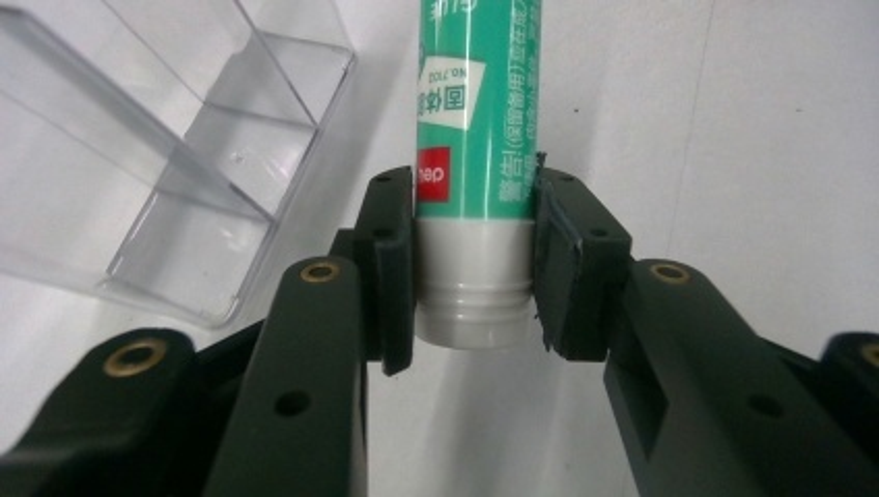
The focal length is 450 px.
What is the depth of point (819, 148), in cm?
15.1
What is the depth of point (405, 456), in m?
0.14
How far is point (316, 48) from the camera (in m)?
0.19
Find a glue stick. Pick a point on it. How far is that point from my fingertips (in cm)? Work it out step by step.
Where the fingertips would meet: at (459, 229), depth ≈ 10.8 cm
Glue stick: at (479, 34), depth ≈ 7.5 cm
Ahead = object depth − fingertip depth = 7.5 − 10.8 = -3.3 cm
Right of the fingertips ≈ 0.2 cm
Down from the fingertips ≈ -3.2 cm
Total distance = √(ahead² + right² + down²) = √((-3.3)² + 0.2² + (-3.2)²) = 4.6 cm
